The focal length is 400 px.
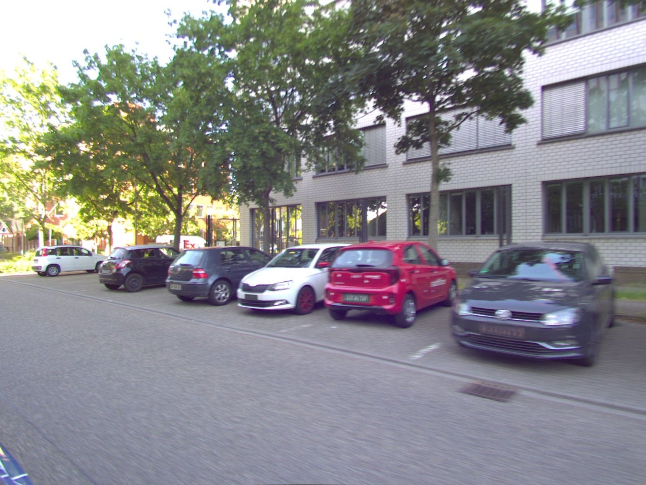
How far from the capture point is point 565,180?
14963mm

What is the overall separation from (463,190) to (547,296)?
42.6 ft

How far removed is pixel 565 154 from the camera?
15.0 meters

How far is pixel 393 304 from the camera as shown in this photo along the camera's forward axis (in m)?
6.70

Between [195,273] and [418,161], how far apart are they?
12.7 meters

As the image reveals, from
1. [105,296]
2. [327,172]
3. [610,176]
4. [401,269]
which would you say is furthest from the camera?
[327,172]

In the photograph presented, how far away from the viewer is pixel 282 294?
8.11 meters

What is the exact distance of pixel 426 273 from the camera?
7.57m

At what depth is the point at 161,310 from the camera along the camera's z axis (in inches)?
389

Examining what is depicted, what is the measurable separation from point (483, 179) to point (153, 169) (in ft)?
45.9

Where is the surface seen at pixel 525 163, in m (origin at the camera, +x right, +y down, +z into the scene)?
(7.74, -2.95, 15.78)

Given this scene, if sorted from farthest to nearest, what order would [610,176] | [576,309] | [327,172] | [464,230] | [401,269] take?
[327,172]
[464,230]
[610,176]
[401,269]
[576,309]

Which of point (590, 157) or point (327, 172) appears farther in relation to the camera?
point (327, 172)

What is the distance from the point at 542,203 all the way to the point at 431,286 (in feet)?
33.0

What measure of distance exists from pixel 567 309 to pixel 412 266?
117 inches

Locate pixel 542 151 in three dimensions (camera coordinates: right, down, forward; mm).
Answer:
(8192, -3320, 15472)

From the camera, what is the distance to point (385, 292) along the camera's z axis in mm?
6857

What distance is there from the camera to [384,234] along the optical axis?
2198 centimetres

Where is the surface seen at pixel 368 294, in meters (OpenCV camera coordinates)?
(0.77, 0.87, 6.94)

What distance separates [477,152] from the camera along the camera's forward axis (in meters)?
17.2

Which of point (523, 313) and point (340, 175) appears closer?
point (523, 313)

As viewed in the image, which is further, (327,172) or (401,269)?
(327,172)

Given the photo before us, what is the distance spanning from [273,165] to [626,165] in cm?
1173
